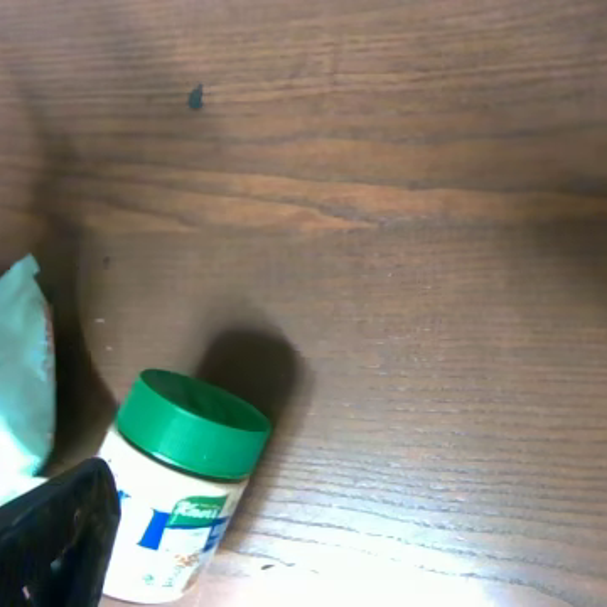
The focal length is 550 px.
Should a hand pushing the pale green crinkly plastic pouch toward the gripper rest on its left side, camera's view? Answer: Yes
Which side edge of the image does the pale green crinkly plastic pouch manage to be nearer to than the green lid, left or right? Answer: Left
Which edge of the photo, right or left, is the green lid nearer to? Answer: Left
